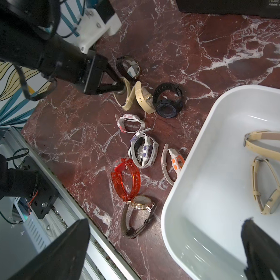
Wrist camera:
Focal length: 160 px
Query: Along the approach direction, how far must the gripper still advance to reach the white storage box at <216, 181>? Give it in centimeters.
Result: Roughly 14 cm.
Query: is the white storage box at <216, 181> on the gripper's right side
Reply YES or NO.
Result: YES.
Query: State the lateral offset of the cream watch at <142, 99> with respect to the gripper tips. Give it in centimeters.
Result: Close to 4 cm left.
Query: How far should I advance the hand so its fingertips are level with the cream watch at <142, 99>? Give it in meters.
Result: Roughly 0.24 m.
